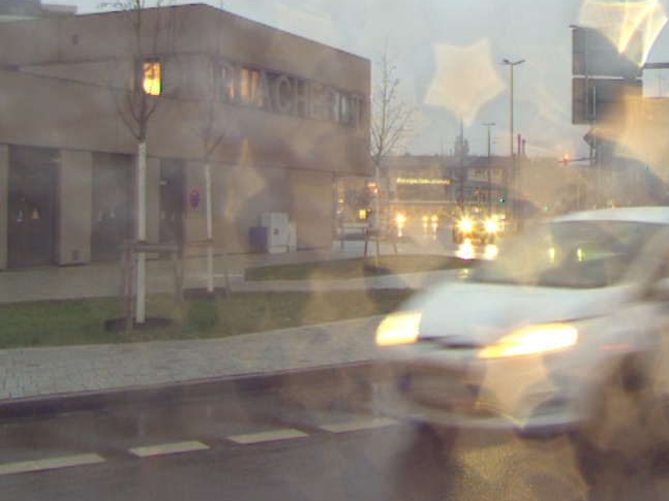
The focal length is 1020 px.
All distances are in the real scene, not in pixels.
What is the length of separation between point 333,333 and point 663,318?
17.3 ft

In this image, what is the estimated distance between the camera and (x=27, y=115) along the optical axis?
2453cm

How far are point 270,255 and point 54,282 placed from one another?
883cm

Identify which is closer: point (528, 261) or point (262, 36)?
point (528, 261)

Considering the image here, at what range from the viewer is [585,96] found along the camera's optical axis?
25.9 metres

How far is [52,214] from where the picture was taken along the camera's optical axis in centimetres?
2563

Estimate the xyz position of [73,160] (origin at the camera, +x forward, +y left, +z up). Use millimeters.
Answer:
(26091, 6654, 2216)

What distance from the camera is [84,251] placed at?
26512 millimetres

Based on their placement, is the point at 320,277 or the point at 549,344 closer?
the point at 549,344

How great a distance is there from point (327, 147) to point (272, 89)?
14.9 feet

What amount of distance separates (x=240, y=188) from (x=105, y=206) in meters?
6.54

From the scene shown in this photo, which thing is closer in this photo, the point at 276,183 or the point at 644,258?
the point at 644,258

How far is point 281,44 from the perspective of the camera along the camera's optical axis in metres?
35.8

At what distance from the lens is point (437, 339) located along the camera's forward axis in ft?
22.2

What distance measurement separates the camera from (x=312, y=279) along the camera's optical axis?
21.2 m

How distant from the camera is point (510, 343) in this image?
250 inches

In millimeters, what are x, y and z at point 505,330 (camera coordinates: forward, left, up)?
(6371, -1062, -474)

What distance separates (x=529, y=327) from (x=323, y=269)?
1854cm

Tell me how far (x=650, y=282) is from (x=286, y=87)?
101 feet

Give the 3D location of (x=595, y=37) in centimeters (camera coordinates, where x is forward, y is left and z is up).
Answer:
(2578, -672, 527)

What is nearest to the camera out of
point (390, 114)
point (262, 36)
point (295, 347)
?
point (295, 347)

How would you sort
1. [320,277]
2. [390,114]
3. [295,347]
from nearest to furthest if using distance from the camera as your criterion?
[295,347] < [320,277] < [390,114]

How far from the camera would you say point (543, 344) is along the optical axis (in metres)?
6.26
